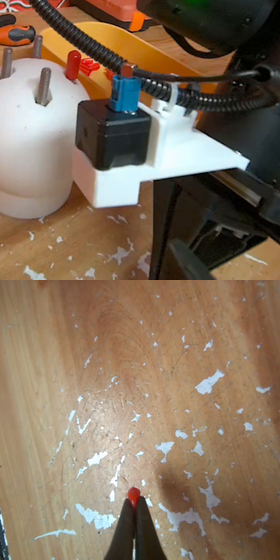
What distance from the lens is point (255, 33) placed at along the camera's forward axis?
192 millimetres

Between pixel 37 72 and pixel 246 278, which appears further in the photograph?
pixel 246 278

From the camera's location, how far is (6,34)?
0.49 meters

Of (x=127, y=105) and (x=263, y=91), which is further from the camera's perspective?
(x=263, y=91)

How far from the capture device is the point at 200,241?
238 millimetres

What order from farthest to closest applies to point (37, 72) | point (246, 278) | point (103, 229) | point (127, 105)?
1. point (246, 278)
2. point (103, 229)
3. point (37, 72)
4. point (127, 105)

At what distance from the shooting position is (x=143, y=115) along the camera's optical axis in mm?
176

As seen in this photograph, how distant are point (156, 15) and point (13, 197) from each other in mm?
182

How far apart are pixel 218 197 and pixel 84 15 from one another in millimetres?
593

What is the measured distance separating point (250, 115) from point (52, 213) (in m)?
0.19

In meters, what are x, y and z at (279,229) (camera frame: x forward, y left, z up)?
(0.219, -0.069, -0.042)

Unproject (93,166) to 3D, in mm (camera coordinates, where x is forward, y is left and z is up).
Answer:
(170, 24, -12)

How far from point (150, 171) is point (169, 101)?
0.04m

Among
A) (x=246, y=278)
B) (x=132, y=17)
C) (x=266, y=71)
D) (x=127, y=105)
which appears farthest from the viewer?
(x=132, y=17)

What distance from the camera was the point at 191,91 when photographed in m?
0.19

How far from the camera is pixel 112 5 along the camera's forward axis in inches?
26.41

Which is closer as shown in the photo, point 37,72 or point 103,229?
point 37,72

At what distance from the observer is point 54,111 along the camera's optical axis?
24.8cm

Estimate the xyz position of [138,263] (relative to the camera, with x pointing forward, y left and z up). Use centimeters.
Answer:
(31.0, 0.6, -9.4)

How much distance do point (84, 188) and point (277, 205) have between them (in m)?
0.10

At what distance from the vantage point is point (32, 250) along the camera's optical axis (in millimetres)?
278

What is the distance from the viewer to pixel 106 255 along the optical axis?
0.993 ft

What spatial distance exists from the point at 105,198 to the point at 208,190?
0.07 meters
